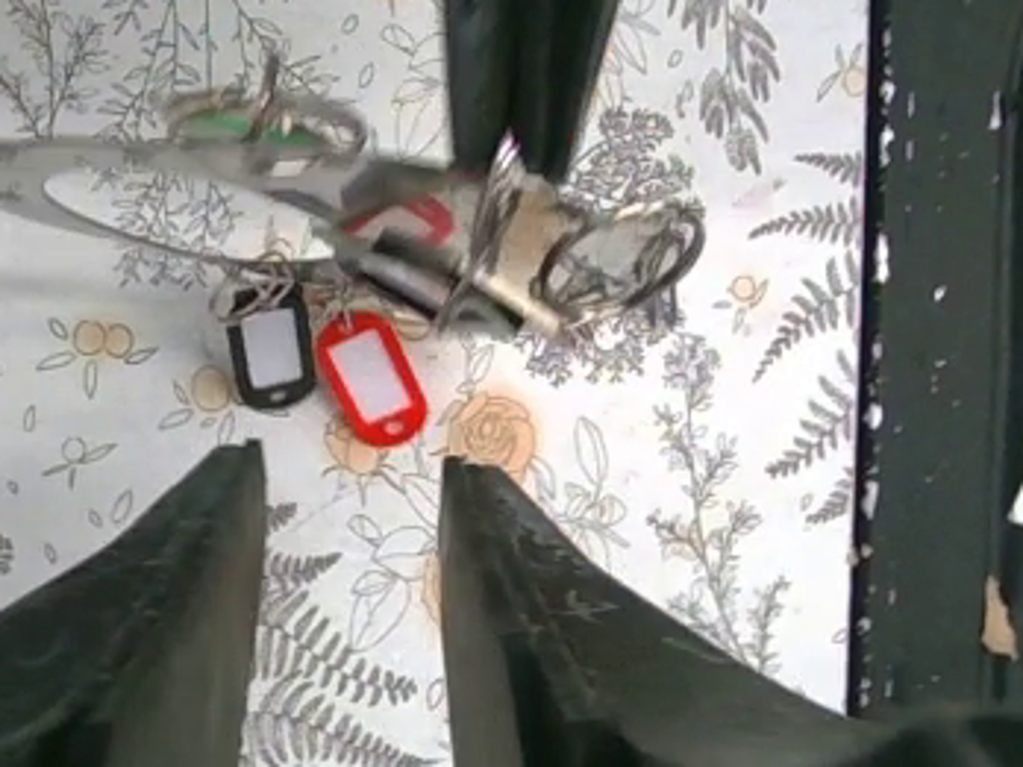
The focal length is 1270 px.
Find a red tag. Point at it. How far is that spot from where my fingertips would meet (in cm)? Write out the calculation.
Where the fingertips would meet: pixel (343, 493), depth ≈ 14.9 cm
Red tag: pixel (360, 351), depth ≈ 34.9 cm
Ahead = object depth - fingertip depth = 34.9 - 14.9 = 20.0 cm
Right of the fingertips ≈ 0.2 cm
Down from the fingertips ≈ -1.4 cm
Straight-line distance = sqrt(ahead^2 + right^2 + down^2) = sqrt(20.0^2 + 0.2^2 + (-1.4)^2) = 20.0 cm
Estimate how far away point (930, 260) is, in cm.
38.9
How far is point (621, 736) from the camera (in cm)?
6.9
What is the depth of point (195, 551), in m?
0.11
